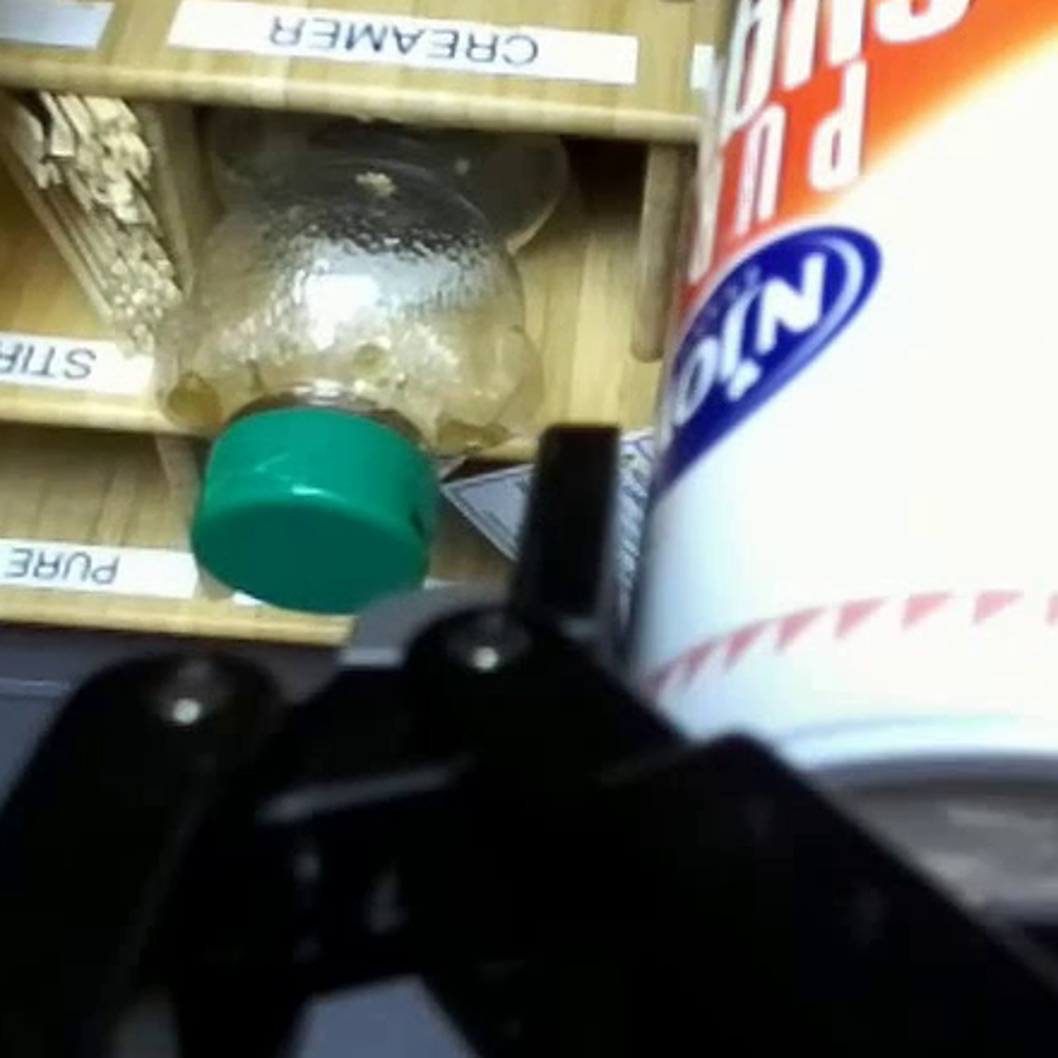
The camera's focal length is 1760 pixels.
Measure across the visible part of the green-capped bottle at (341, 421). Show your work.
True size: about 8.8 cm
Edge pixels: (317, 609), (381, 125)
Apparent size = sqrt((381 - 317)^2 + (609 - 125)^2) = 488 px
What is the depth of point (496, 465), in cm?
37.1
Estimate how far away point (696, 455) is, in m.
0.154
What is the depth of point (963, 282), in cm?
15.0
